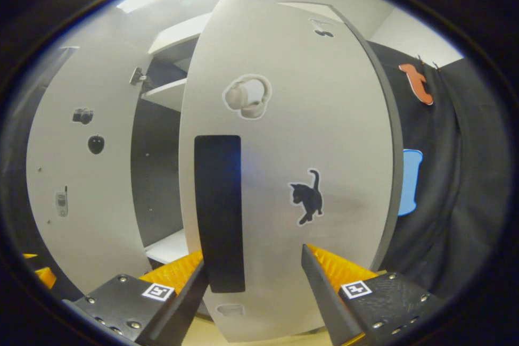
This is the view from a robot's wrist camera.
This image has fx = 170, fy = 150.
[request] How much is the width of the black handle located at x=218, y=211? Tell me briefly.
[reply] It measures about 3.1 cm.
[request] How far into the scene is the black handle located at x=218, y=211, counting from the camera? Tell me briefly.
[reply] About 11.1 cm from the camera.
